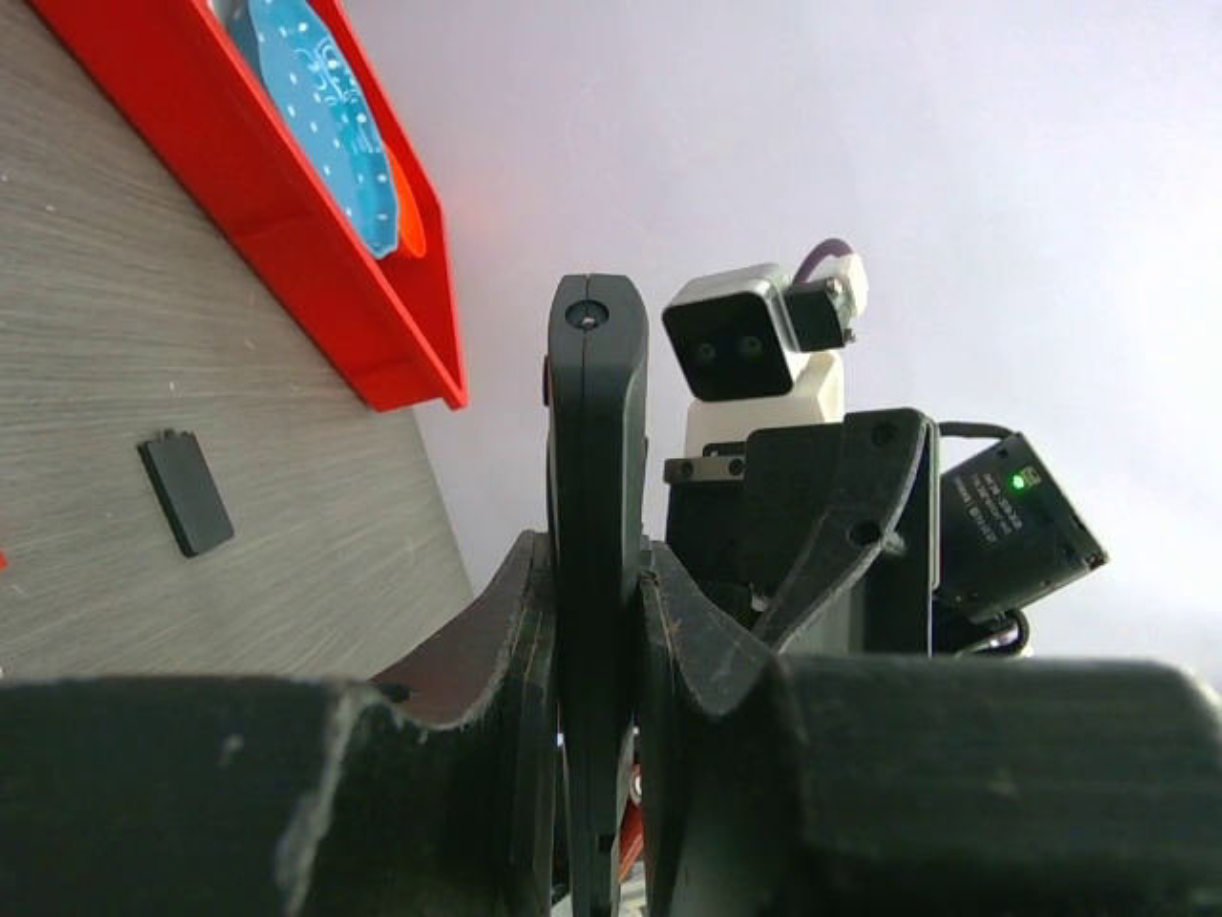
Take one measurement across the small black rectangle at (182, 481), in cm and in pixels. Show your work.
True size: about 5.8 cm
Endpoints: (162, 434), (211, 548)
Size in the image = sqrt((211 - 162)^2 + (548 - 434)^2) = 124 px
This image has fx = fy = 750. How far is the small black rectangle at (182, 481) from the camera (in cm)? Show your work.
Distance from the camera = focal length * true size / size in the image = 750 * 5.8 / 124 = 35.1 cm
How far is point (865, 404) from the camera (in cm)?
77.4
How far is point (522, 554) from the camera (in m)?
0.127
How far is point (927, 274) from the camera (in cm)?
76.2
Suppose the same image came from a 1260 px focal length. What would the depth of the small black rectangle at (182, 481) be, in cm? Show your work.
Distance from the camera = focal length * true size / size in the image = 1260 * 5.8 / 124 = 58.9 cm
